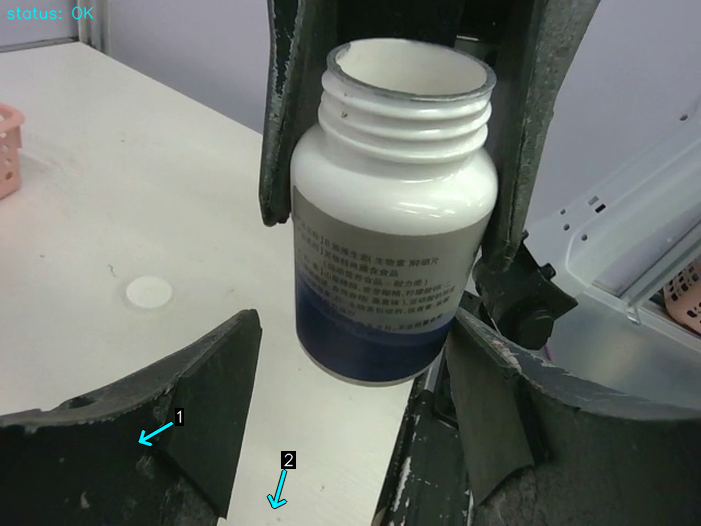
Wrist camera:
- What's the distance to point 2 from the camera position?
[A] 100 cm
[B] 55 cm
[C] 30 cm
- C
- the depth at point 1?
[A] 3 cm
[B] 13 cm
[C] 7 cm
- C
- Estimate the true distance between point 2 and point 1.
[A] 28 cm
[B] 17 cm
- A
